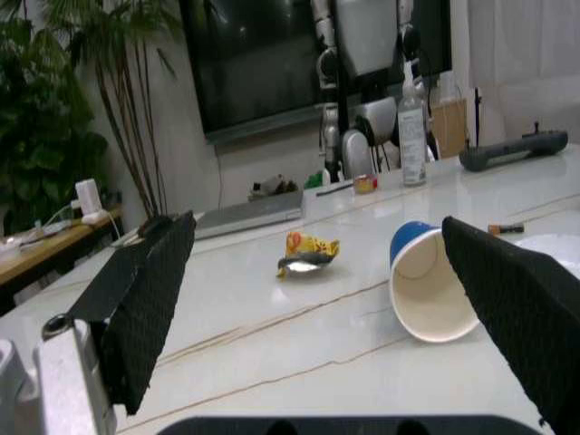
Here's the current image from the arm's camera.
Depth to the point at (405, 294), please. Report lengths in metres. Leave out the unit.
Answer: 0.334
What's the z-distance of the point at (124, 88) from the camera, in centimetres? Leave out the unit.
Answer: 230.8
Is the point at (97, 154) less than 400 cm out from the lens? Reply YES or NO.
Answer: YES
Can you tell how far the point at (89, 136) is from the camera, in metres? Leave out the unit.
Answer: 2.431
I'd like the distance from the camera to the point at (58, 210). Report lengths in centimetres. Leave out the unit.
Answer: 219.1
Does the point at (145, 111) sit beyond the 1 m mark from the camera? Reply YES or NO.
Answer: YES
